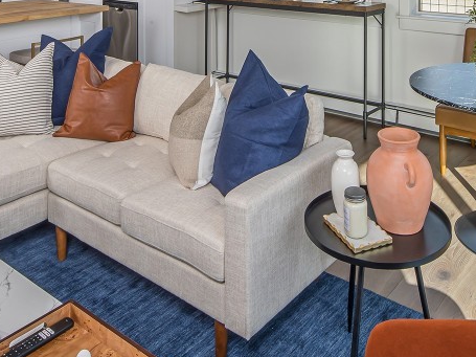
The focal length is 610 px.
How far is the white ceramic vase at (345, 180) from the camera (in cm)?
198.4
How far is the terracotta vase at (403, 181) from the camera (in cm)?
193.8
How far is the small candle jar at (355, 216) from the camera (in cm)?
188.8
